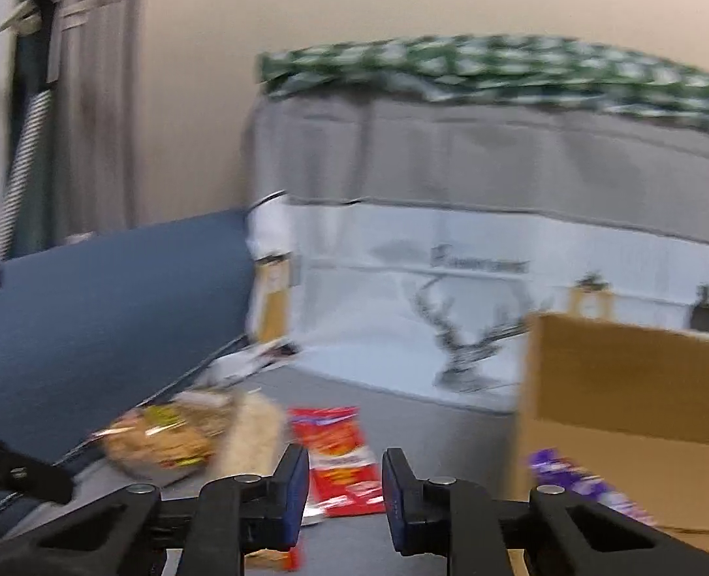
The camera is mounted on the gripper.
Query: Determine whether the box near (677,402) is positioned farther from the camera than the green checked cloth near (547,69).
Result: Nope.
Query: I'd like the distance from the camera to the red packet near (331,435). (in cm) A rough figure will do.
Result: 42
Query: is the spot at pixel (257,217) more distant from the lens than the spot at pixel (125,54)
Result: Nope.
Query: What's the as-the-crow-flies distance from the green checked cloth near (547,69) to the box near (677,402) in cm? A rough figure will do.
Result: 48
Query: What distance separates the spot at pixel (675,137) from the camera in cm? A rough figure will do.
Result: 56
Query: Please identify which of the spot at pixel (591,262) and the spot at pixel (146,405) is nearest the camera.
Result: spot at pixel (146,405)
